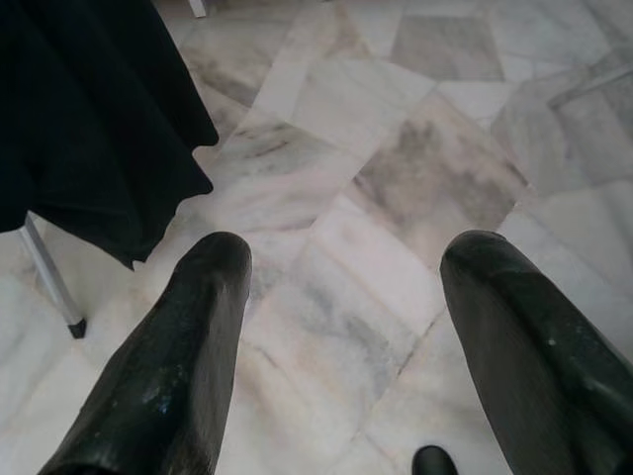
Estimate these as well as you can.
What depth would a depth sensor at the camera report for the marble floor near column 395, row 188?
82.4 centimeters
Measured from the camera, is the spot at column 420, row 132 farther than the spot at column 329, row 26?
no
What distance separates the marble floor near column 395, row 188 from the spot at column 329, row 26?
55.8 centimeters
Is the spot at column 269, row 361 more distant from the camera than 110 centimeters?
no
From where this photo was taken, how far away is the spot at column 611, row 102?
87.5 centimeters
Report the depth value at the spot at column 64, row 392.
71.3 centimeters
